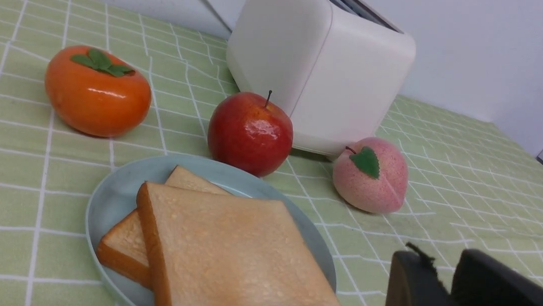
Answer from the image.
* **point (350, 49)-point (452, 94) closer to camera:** point (350, 49)
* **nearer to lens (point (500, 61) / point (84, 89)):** point (84, 89)
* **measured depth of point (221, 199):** 332 mm
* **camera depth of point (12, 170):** 315 mm
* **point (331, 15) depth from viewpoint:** 431 mm
